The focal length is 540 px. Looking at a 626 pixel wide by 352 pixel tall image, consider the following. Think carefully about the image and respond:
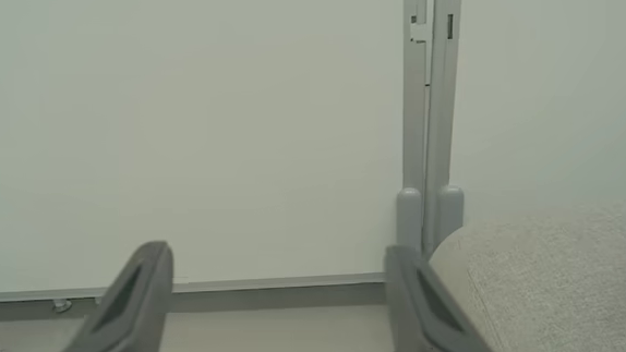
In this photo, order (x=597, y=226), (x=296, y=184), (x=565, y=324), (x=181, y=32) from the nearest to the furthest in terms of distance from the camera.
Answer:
1. (x=565, y=324)
2. (x=597, y=226)
3. (x=181, y=32)
4. (x=296, y=184)

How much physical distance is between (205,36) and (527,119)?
0.50m

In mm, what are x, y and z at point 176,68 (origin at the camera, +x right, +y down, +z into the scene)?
(-211, -165, 817)

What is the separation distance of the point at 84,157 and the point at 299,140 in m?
0.36

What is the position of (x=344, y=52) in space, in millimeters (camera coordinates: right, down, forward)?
(44, -181, 817)

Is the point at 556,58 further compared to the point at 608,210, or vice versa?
the point at 556,58

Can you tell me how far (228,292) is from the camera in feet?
3.43

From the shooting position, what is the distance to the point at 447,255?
1.784 feet

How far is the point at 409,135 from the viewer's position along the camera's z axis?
2.831 ft

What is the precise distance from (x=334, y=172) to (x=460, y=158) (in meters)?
0.20

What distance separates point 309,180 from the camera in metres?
0.89

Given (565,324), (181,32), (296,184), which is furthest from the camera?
(296,184)

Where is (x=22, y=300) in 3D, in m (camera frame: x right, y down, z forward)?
(-0.559, 0.239, 0.961)

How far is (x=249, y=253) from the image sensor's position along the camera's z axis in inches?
36.67

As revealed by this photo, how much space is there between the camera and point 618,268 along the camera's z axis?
42.2cm

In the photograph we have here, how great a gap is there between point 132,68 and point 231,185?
244mm

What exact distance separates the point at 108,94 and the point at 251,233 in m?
0.33

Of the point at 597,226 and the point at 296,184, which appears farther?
the point at 296,184

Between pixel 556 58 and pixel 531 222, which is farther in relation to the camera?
pixel 556 58

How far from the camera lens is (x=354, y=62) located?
32.36 inches

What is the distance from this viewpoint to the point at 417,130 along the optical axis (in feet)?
2.82

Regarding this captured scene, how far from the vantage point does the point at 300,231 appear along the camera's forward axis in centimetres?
91.9

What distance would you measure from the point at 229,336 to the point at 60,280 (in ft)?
1.10
